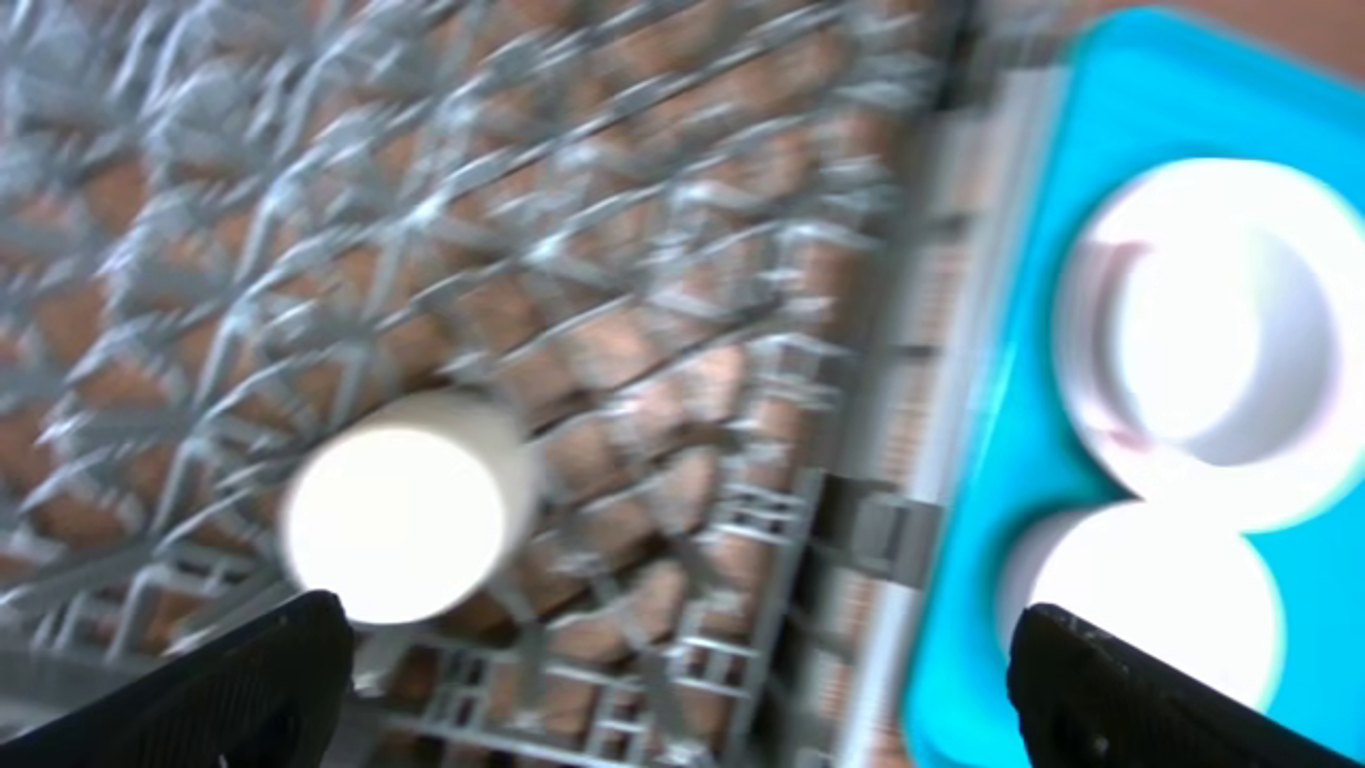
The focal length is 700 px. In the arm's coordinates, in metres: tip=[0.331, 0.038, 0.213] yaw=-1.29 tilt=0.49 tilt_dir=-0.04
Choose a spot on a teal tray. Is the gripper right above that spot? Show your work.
Teal tray: at (1182, 94)
Where the gripper would land: (600, 464)
Offset right in the image ≈ 0.310 m
Offset up in the image ≈ 0.196 m
Image right, in the arm's axes = (cos(yaw), sin(yaw)) = (cos(-1.29), sin(-1.29)) = (0.277, -0.961)
Image up, in the arm's axes = (-sin(yaw), cos(yaw)) = (0.961, 0.277)
Move = offset right × image right + offset up × image up = 0.310 × (0.277, -0.961) + 0.196 × (0.961, 0.277) = (0.274, -0.244) m
New position = tip + move = (0.331, 0.038) + (0.274, -0.244) = (0.605, -0.206) m
Length of the move = √(0.274² + (-0.244)²) = 0.367 m
Lined up (within 0.02 m)? 0.367 ≥ 0.02, so no
